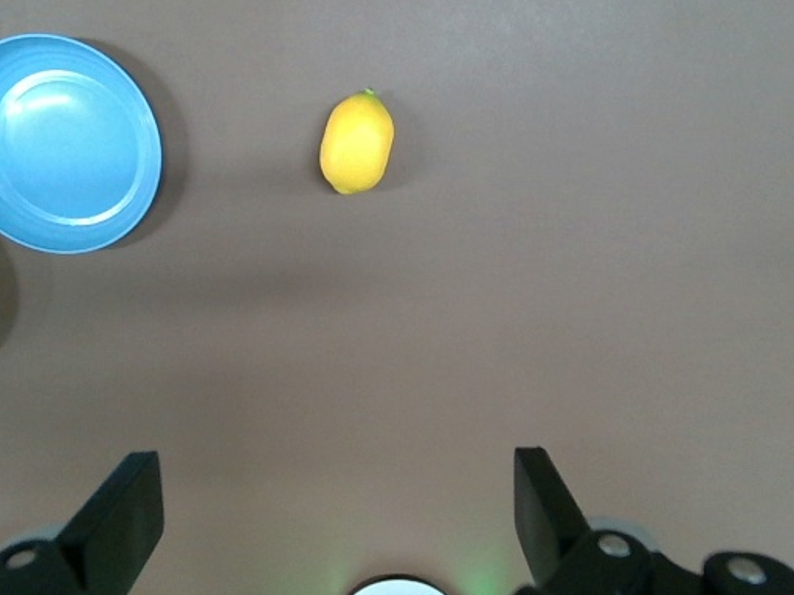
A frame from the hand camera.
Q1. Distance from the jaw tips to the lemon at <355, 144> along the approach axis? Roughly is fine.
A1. 35 centimeters

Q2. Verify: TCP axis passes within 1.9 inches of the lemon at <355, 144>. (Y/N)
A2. N

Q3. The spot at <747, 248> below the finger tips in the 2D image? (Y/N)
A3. N

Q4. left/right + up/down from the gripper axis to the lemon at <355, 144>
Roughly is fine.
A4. 1 centimeter to the left; 10 centimeters up

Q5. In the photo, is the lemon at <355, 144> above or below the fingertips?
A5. above

